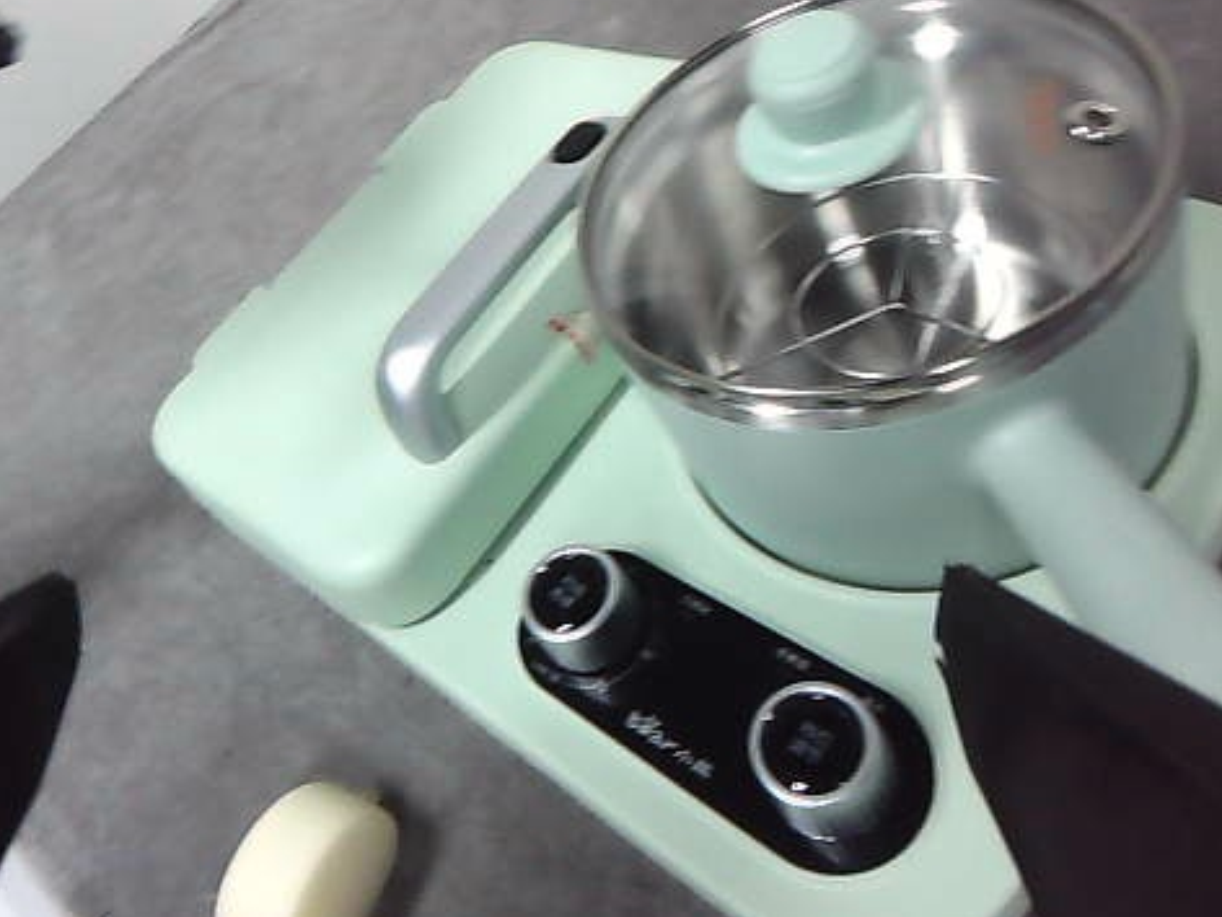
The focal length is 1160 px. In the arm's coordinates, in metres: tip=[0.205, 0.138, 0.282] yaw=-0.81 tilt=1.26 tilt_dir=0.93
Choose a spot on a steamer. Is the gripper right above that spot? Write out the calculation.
Steamer: pixel (902, 294)
Spot straight below the gripper: below the picture
Offset right in the picture ≈ 0.052 m
Offset up in the picture ≈ 0.200 m
Picture right, in the arm's axes = (cos(yaw), sin(yaw)) = (cos(-0.81), sin(-0.81)) = (0.689, -0.724)
Picture up, in the arm's axes = (-sin(yaw), cos(yaw)) = (0.724, 0.689)
Move = offset right × picture right + offset up × picture up = 0.052 × (0.689, -0.724) + 0.200 × (0.724, 0.689) = (0.181, 0.100) m
New position = tip + move = (0.205, 0.138) + (0.181, 0.100) = (0.386, 0.238) m
Length of the move = √(0.181² + 0.100²) = 0.207 m
Lined up (within 0.02 m)? 0.207 ≥ 0.02, so no
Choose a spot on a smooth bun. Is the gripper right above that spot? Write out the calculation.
Smooth bun: pixel (306, 871)
Spot straight below the gripper: below the picture
Offset right in the picture ≈ -0.173 m
Offset up in the picture ≈ 0.091 m
Picture right, in the arm's axes = (cos(yaw), sin(yaw)) = (cos(-0.81), sin(-0.81)) = (0.689, -0.724)
Picture up, in the arm's axes = (-sin(yaw), cos(yaw)) = (0.724, 0.689)
Move = offset right × picture right + offset up × picture up = -0.173 × (0.689, -0.724) + 0.091 × (0.724, 0.689) = (-0.053, 0.188) m
New position = tip + move = (0.205, 0.138) + (-0.053, 0.188) = (0.152, 0.326) m
Length of the move = √((-0.053)² + 0.188²) = 0.195 m
Lined up (within 0.02 m)? 0.195 ≥ 0.02, so no
